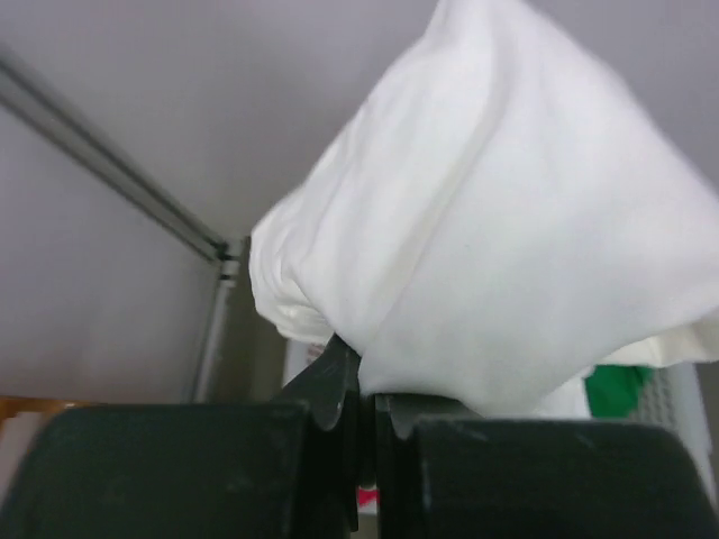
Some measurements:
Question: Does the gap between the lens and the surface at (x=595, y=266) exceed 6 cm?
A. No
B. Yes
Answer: B. Yes

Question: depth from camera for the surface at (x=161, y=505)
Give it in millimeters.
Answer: 30 mm

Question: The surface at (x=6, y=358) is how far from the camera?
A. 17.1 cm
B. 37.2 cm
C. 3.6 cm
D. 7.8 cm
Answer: B. 37.2 cm

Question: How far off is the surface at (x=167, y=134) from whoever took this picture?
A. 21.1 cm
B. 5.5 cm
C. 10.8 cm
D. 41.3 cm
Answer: D. 41.3 cm

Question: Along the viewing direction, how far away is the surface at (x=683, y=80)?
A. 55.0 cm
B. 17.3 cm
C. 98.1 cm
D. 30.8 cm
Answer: D. 30.8 cm

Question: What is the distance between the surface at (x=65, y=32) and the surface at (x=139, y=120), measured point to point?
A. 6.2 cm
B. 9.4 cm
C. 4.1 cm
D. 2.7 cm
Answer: B. 9.4 cm

